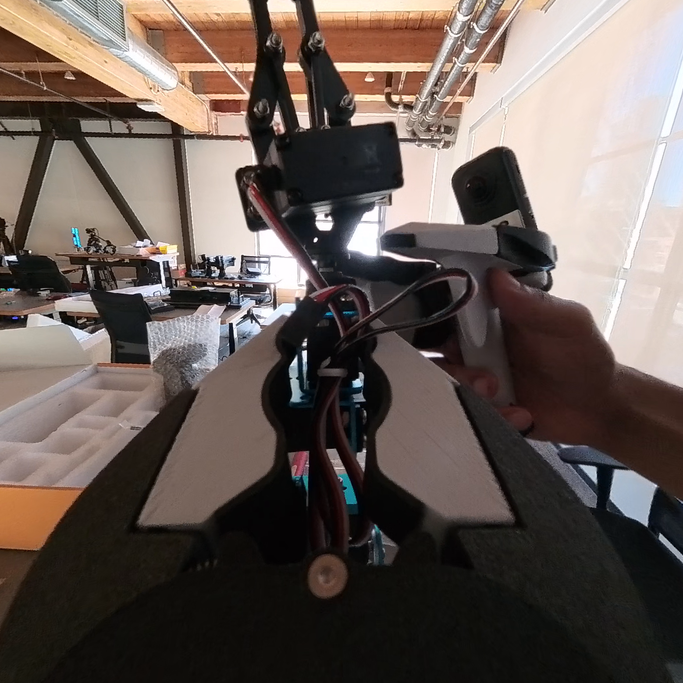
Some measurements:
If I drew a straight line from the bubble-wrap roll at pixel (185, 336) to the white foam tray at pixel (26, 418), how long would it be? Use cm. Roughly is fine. 25 centimetres
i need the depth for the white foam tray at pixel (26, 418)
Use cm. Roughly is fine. 50 centimetres
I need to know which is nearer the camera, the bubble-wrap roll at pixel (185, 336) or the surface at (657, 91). the bubble-wrap roll at pixel (185, 336)
